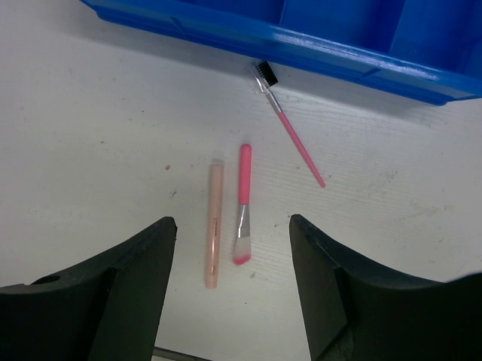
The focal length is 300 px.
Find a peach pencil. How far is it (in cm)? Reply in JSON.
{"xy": [215, 226], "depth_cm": 30.6}
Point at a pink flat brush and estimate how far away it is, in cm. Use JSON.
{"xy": [243, 204], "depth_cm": 29.9}
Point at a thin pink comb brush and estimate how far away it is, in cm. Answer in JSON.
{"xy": [290, 128], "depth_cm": 28.4}
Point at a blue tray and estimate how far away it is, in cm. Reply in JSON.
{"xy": [339, 56], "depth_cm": 19.5}
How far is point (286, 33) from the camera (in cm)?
19.2
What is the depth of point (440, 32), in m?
0.26
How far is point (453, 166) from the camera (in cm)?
28.6
